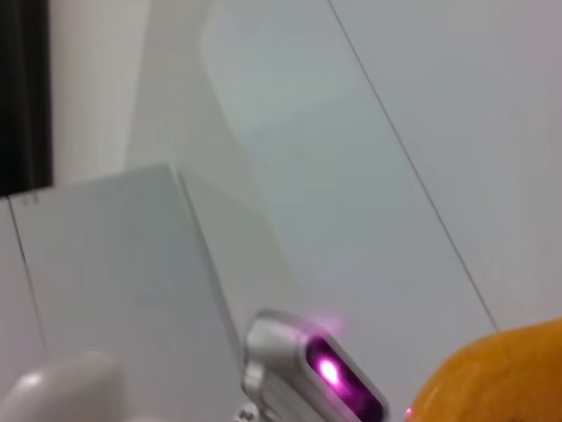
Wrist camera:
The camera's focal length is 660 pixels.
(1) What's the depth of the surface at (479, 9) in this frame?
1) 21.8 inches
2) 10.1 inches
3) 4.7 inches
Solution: 1)
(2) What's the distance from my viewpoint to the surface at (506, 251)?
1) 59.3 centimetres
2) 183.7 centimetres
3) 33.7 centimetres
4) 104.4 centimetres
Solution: 1)
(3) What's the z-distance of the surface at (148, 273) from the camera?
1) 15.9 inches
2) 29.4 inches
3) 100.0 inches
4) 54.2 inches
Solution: 4)
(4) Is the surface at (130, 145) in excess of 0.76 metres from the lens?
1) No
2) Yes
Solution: 2)
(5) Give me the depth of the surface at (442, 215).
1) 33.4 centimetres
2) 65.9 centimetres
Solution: 2)
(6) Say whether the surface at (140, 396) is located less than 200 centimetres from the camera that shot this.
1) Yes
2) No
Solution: 1)
